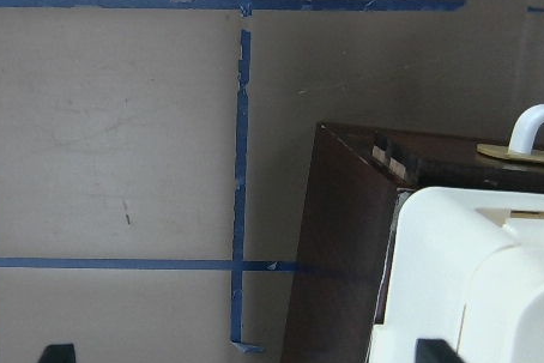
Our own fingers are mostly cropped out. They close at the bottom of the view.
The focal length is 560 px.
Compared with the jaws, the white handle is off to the right.
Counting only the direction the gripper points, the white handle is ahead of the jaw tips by 19.0 cm.
